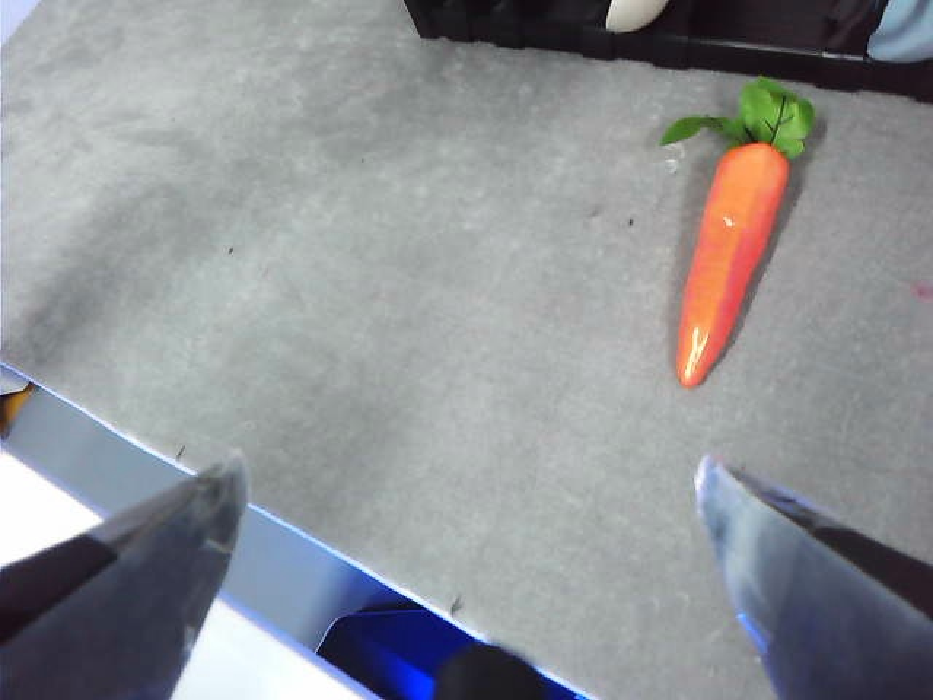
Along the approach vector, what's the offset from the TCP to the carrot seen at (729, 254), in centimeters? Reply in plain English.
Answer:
The fingertips would draw even with the carrot seen at (729, 254) after a forward move of 23.3 centimetres.
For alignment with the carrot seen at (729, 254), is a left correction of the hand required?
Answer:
no
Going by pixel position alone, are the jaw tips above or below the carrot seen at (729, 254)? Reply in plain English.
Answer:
In the image, the jaw tips are below the carrot seen at (729, 254).
